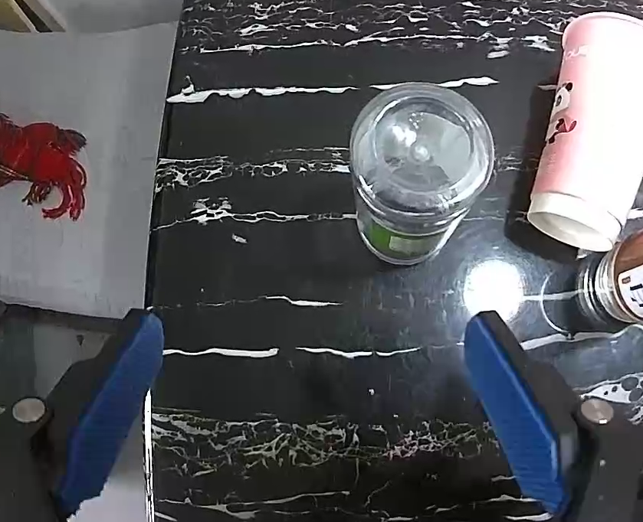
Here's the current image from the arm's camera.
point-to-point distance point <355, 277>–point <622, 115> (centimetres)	20
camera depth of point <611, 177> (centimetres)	23
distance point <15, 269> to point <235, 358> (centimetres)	54
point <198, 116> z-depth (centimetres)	34
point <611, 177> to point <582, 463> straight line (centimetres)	22
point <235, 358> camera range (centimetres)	31
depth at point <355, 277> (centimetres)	31
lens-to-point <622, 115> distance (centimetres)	23
